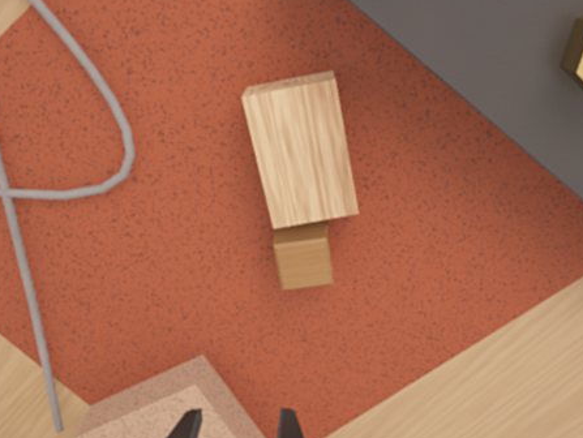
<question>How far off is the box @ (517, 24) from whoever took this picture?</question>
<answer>21.8 centimetres.</answer>
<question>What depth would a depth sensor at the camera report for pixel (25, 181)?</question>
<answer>29.7 centimetres.</answer>
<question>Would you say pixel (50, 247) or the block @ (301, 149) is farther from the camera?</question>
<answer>Pixel (50, 247).</answer>
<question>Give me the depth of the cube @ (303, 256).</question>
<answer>28.1 centimetres.</answer>
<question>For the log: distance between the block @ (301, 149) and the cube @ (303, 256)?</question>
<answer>5.4 centimetres.</answer>
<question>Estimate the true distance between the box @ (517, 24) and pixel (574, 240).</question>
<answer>13.8 centimetres.</answer>
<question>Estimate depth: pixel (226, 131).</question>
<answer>28.3 centimetres.</answer>
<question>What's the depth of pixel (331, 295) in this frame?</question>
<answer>32.0 centimetres.</answer>
